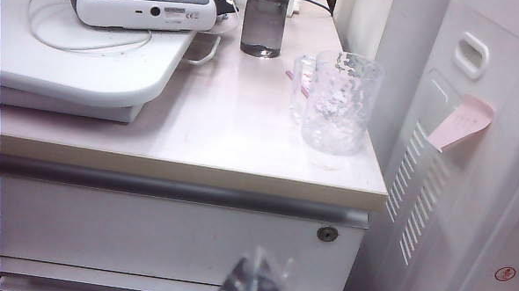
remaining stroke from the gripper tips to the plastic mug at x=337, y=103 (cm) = 31.0
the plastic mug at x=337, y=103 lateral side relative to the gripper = right
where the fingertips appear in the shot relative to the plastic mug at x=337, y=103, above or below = below
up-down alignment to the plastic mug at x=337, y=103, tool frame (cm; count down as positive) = 11.9
